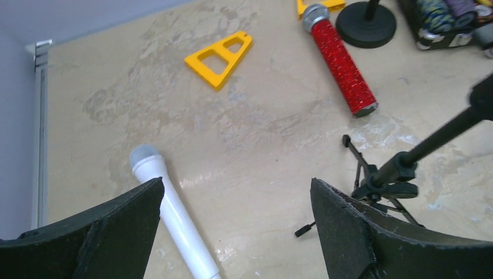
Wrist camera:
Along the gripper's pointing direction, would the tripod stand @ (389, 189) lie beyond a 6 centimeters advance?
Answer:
Nope.
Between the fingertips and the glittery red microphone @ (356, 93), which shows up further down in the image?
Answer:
The fingertips.
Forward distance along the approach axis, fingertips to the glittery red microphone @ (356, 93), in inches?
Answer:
9.0
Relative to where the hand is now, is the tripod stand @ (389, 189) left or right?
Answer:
right
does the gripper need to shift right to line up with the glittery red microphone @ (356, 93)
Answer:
Yep.
